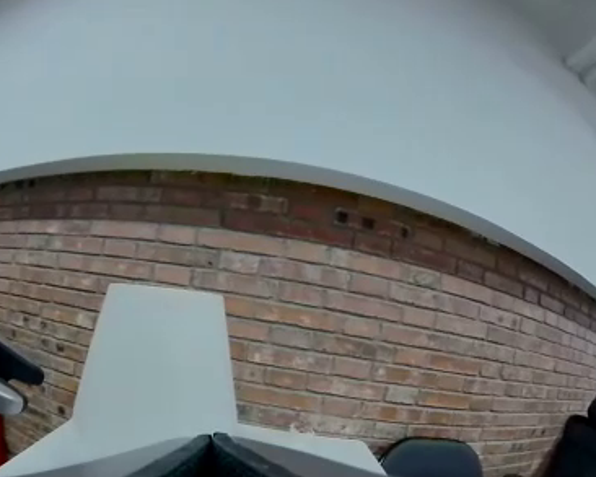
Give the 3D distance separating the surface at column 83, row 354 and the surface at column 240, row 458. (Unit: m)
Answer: It's about 0.798m.
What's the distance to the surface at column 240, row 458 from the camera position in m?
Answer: It's 0.065m away.
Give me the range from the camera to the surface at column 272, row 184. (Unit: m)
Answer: Its depth is about 0.713m.
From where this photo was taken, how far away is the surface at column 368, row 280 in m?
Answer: Roughly 0.703m from the viewpoint.
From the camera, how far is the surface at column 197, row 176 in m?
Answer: Close to 0.683m.
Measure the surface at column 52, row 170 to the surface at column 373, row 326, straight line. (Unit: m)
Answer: Estimated: 1.072m.
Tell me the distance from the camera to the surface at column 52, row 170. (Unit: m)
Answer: It's 0.539m away.
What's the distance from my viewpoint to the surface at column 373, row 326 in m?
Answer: The depth is 0.678m.
